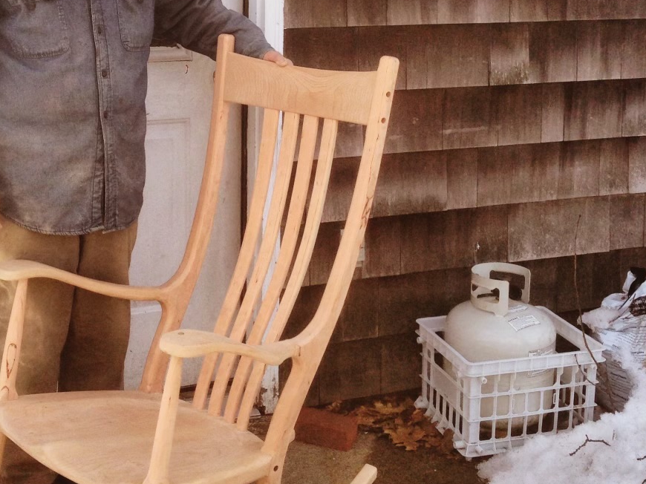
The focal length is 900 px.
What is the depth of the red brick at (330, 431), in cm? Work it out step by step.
Edges: (296, 422), (357, 436)
True size ~ 17.8 cm
Size in pixels = sqrt((357 - 296)**2 + (436 - 422)**2) = 63 px
Depth = focal length * true size / size in pixels = 900 * 17.8 / 63 = 254.3 cm
